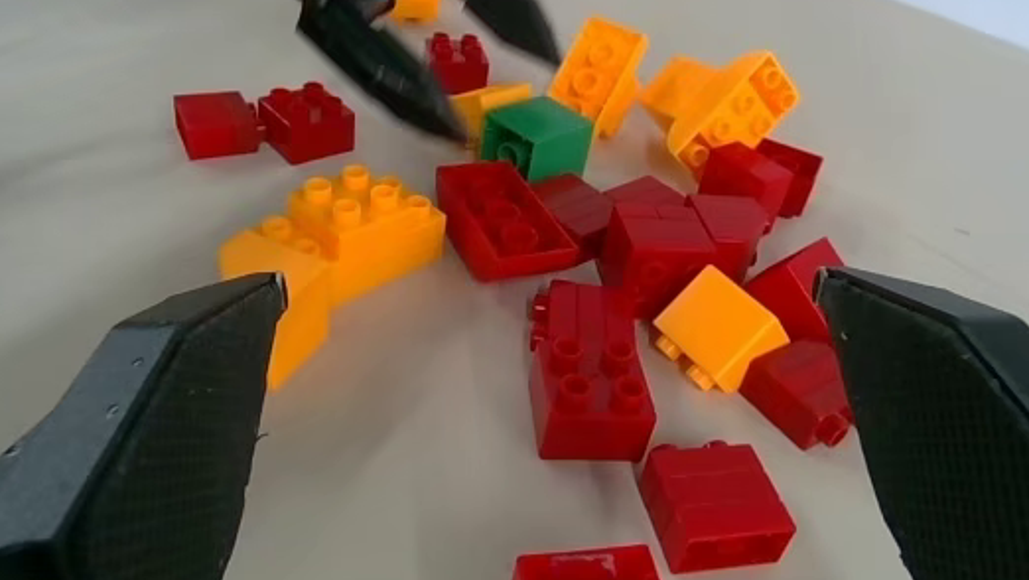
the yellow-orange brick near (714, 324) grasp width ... 3.1 centimeters
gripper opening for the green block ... 4.6 centimeters
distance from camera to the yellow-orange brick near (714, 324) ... 25.0 centimeters
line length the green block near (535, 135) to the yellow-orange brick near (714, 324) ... 11.0 centimeters
